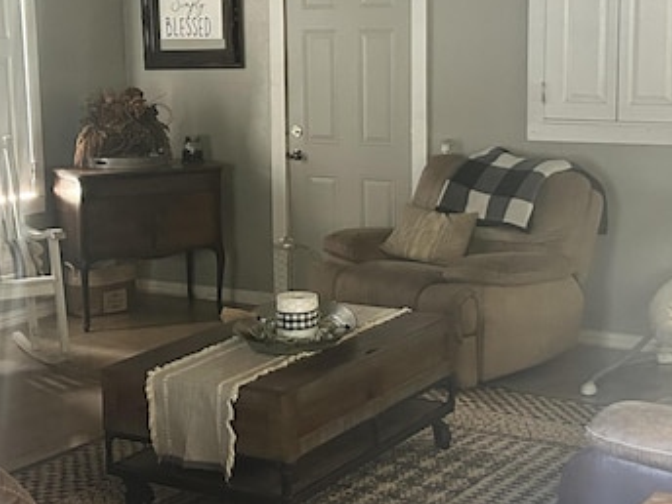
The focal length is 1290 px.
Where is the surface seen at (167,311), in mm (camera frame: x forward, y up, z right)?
(6882, -319, -904)

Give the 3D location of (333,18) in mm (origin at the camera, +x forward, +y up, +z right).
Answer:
(6592, 1198, -15)

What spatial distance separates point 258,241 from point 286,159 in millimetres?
501

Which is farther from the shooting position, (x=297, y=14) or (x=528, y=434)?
(x=297, y=14)

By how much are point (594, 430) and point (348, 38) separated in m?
3.68

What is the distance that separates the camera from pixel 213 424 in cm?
385

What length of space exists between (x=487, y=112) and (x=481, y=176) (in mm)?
436

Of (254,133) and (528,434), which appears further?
(254,133)

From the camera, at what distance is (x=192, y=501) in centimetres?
422

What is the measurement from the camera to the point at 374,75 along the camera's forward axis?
652cm

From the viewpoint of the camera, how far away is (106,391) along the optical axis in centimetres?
407

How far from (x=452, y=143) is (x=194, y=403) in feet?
9.18

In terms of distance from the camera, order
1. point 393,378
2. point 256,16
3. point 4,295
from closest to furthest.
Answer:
point 393,378
point 4,295
point 256,16

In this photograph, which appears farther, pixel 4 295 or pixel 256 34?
pixel 256 34

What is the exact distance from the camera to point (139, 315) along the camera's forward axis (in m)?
6.81

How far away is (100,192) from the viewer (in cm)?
642

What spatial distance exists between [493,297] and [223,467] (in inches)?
75.3

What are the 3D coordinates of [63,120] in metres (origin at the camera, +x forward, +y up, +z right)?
(6.95, 0.72, -1.49)

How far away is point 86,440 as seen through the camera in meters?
4.85

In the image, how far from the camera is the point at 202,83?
278 inches

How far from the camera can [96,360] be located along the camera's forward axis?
19.5 ft

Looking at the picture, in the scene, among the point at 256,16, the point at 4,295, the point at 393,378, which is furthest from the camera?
the point at 256,16

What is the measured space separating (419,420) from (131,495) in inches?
39.7
